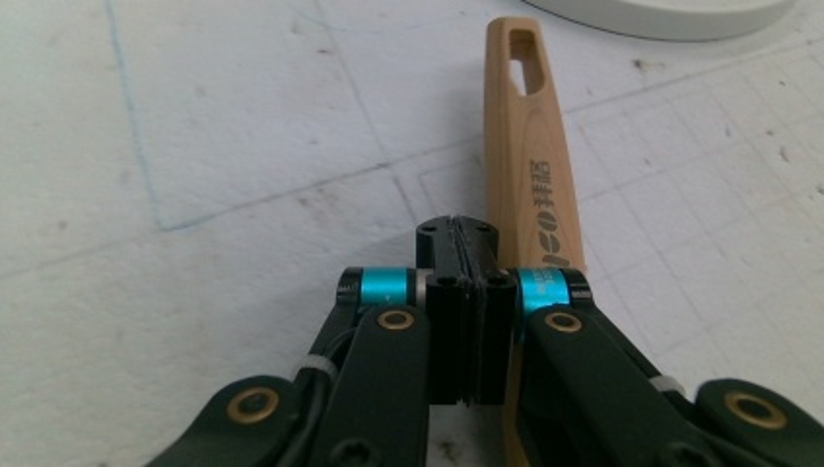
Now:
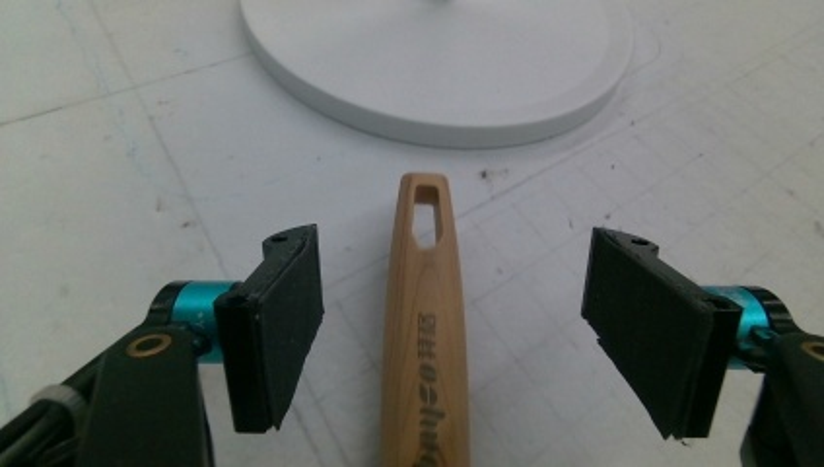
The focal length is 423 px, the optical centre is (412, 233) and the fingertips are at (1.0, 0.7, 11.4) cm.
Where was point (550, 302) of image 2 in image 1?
[699, 204]
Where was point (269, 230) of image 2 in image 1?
[408, 74]
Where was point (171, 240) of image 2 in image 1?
[307, 63]
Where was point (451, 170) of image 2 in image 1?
[602, 52]
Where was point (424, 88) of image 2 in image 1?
out of view
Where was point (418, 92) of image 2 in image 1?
out of view
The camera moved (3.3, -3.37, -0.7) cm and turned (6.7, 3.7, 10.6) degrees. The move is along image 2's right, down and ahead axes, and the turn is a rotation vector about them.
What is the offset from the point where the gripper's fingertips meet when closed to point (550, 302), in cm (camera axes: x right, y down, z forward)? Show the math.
In image 1: (699, 204)
Lens distortion: small
Without the rotation = (699, 204) rotated by (-6.7, -3.7, -10.6) degrees = (654, 206)
Disparity in x = 654 − 550 = 104 px
Pixels from centre = 654 − 412 = 242 px
Depth = (focal length × move right − pixels from centre × move ahead) / disparity = (423 × 3.3 − 242 × (-0.7)) / 104 = (1395.9 − (-169.4)) / 104 = 1565.3 / 104 = 15.1 cm
Right of the camera = (x − centre x) × depth / focal length = (550 − 412) × 15.1 / 423 = 4.9 cm
Down from the camera = (y − centre y) × depth / focal length = (302 − 233) × 15.1 / 423 = 2.5 cm
From the fingertips = (right, down, depth) − fingertips = (4.9, 2.5, 15.1) − (1.0, 0.7, 11.4) = (3.9, 1.8, 3.7) cm
Is that point where the fingertips would close? no
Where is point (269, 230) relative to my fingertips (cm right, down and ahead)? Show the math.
In image 1: (408, 74)
Lens distortion: small
Without the rotation = (408, 74) rotated by (-6.7, -3.7, -10.6) degrees = (358, 133)
Disparity in y = 133 − 230 = -97 px
Pixels from centre = 133 − 233 = -100 px
Depth = (focal length × move down − pixels from centre × move ahead) / disparity = (423 × (-3.37) − (-100) × (-0.7)) / (-97) = (-1425.51 − 70) / (-97) = -1495.51 / (-97) = 15.4 cm
Right of the camera = (x − centre x) × depth / focal length = (269 − 412) × 15.4 / 423 = -5.2 cm
Down from the camera = (y − centre y) × depth / focal length = (230 − 233) × 15.4 / 423 = -0.1 cm
From the fingertips = (right, down, depth) − fingertips = (-5.2, -0.1, 15.4) − (1.0, 0.7, 11.4) = (-6.2, -0.8, 4.0) cm
Is that point where the fingertips would close? no
